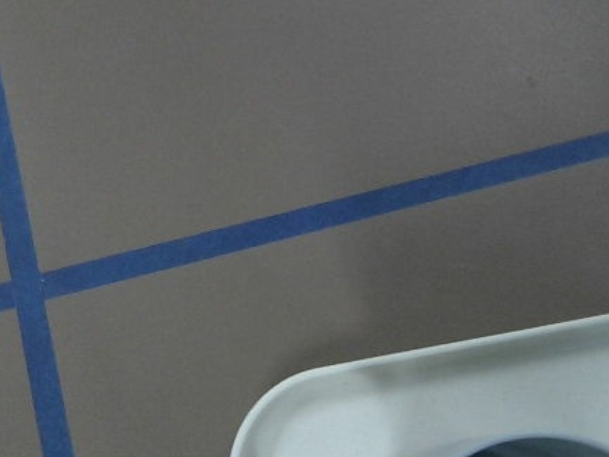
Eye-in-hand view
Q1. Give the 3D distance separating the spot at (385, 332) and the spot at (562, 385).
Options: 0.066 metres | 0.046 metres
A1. 0.066 metres

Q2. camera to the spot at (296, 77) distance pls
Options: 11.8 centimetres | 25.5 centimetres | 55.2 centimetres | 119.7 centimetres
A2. 25.5 centimetres

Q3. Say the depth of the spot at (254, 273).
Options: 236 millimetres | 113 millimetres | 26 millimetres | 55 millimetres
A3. 236 millimetres

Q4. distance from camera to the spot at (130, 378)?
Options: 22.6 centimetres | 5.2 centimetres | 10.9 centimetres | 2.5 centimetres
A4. 22.6 centimetres

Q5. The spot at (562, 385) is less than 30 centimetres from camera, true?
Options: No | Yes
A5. Yes

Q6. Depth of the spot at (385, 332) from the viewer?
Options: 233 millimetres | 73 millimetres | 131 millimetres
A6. 233 millimetres

